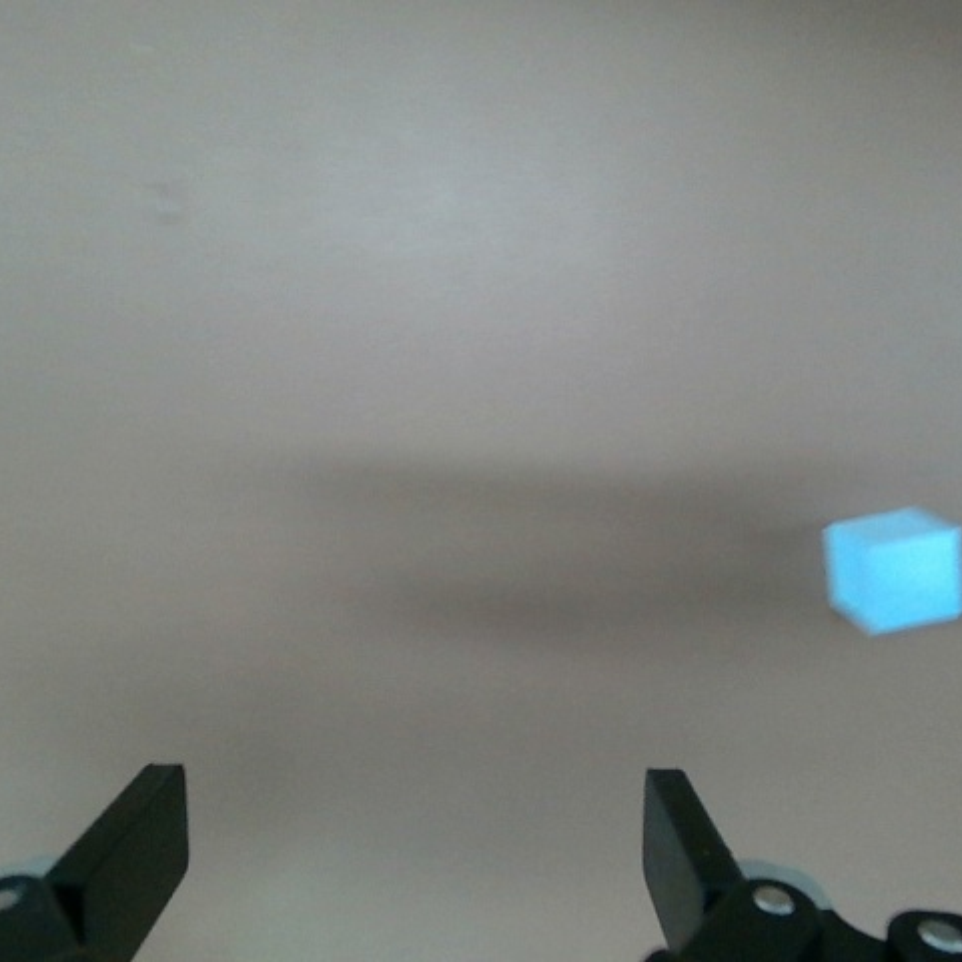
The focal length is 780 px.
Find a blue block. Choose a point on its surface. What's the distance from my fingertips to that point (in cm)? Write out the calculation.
Where the fingertips would meet: pixel (418, 783), depth ≈ 16.4 cm
Blue block: pixel (894, 562), depth ≈ 50.1 cm
Forward = object depth - fingertip depth = 50.1 - 16.4 = 33.7 cm
Right of the fingertips ≈ 28.8 cm
Down from the fingertips ≈ -1.5 cm
Total distance = sqrt(forward^2 + right^2 + down^2) = sqrt(33.7^2 + 28.8^2 + (-1.5)^2) = 44.4 cm
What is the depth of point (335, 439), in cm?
53.1
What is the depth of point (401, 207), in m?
0.498
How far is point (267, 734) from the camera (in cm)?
58.0
